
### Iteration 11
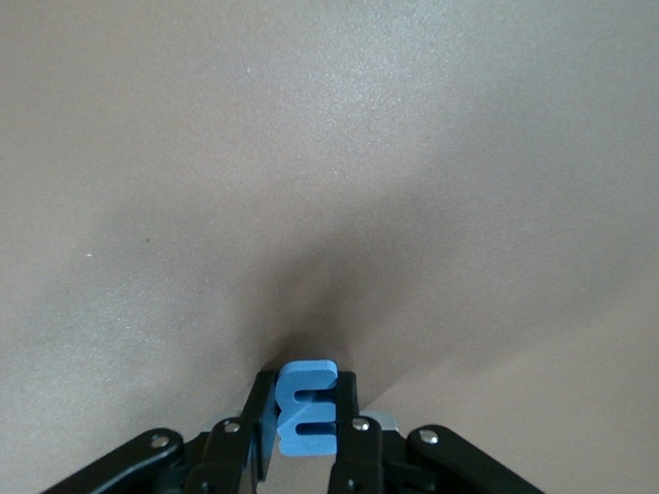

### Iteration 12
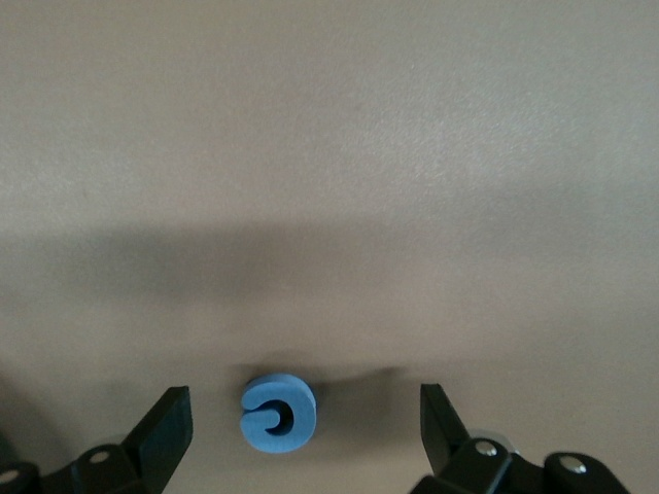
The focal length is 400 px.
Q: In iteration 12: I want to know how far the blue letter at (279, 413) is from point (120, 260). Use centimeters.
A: 9.1
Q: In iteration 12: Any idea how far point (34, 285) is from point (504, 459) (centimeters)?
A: 18.2
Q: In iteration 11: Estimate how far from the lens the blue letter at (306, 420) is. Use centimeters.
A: 15.1
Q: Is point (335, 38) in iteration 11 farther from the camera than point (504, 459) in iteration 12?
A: Yes
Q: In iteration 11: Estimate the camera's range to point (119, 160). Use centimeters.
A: 13.9
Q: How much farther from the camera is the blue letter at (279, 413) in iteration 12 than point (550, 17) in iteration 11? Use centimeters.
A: 3.0
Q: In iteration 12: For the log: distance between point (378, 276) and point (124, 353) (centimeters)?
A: 11.1
